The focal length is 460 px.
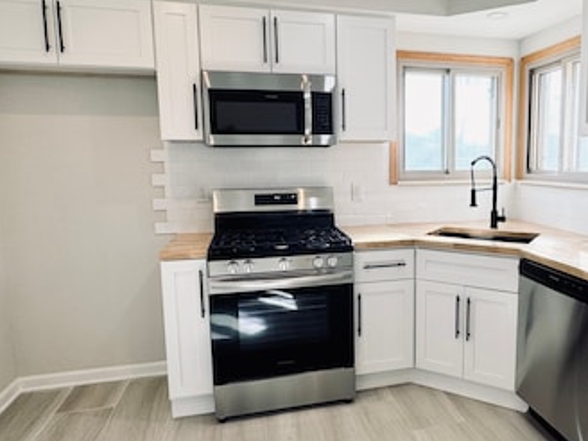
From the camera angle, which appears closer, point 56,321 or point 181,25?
point 181,25

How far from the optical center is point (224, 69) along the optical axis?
2771 millimetres

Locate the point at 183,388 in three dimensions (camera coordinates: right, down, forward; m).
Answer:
(-0.56, 0.91, 2.70)

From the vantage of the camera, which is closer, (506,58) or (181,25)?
(181,25)

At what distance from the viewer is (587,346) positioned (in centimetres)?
179

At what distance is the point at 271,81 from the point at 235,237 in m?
0.93

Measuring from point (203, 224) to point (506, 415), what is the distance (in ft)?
7.13

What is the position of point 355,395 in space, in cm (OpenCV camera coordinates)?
(40, 105, 278)

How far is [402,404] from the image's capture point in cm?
264

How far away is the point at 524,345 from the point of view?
2265 millimetres

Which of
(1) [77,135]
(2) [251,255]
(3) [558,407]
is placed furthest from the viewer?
(1) [77,135]

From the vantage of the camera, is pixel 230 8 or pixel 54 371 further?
pixel 54 371

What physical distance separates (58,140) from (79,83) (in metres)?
0.37

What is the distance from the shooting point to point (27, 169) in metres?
3.14

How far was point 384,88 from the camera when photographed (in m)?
2.90

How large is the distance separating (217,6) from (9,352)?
95.1 inches

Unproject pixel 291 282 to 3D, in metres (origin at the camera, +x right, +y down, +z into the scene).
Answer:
(0.02, 0.33, 2.57)

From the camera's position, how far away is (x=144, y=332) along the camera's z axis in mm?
3309

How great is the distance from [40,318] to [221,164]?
1.46 metres

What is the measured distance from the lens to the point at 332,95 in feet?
9.18

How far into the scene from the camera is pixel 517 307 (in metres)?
2.31

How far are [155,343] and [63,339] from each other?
0.53 meters

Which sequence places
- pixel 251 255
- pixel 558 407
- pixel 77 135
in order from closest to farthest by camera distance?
pixel 558 407 → pixel 251 255 → pixel 77 135
